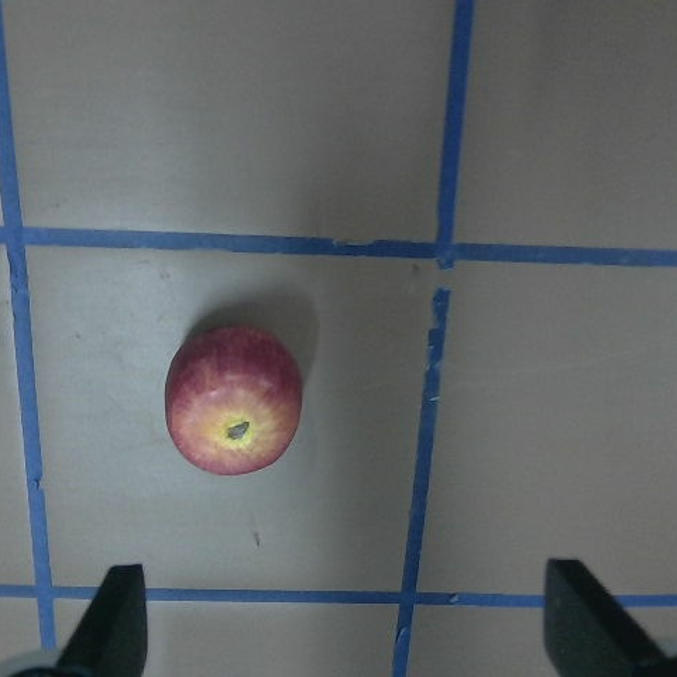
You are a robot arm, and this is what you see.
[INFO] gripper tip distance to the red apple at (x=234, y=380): 17.1 cm
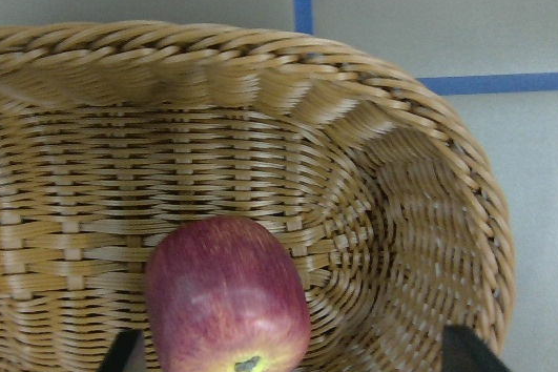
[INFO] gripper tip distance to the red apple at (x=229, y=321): 5.7 cm
